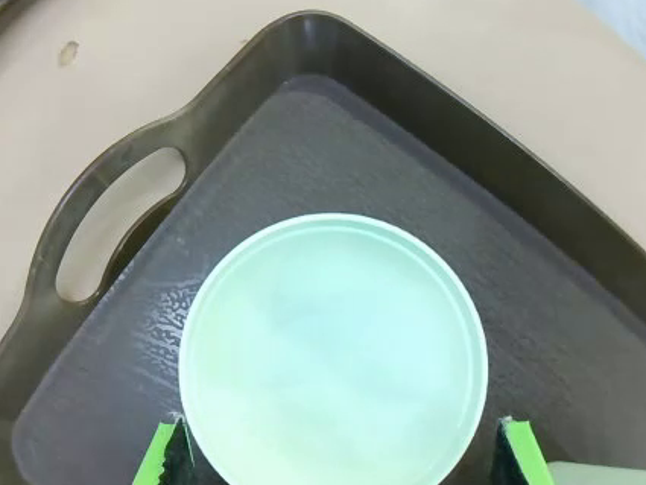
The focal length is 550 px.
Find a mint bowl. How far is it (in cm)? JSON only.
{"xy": [333, 364], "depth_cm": 21.7}
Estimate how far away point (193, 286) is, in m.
0.244
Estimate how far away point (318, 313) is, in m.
0.217
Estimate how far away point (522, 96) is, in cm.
28.4
